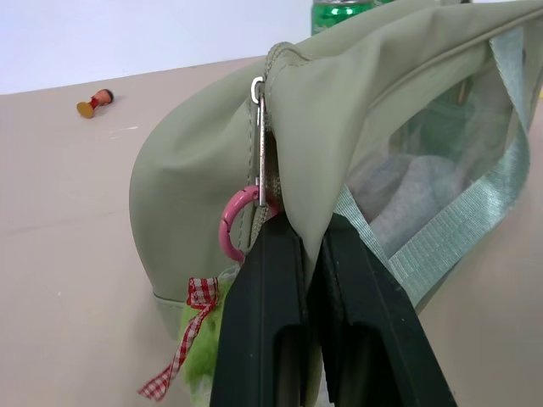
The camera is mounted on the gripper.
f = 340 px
**Which of point column 323, row 188 and the pink clip located at column 227, row 224 is at the front, depth-wise?**
Point column 323, row 188.

**is point column 438, row 76 more distant from the lens than point column 264, row 192**
Yes.

**Length of the straight line joining point column 227, row 210 and the pink clip located at column 227, row 224, in millimeters? Roughly is fine.**
4 mm.

**Checking: how far is point column 263, row 189 from my camera right now, in millimeters? Roughly is fine.**
90 mm.

**what depth is point column 517, row 37 at
In millimeters, please. Roughly is fine.**
153 mm.

**Give me the range from the camera to point column 167, row 167. In millimeters, please. Roughly is fine.**
111 mm.

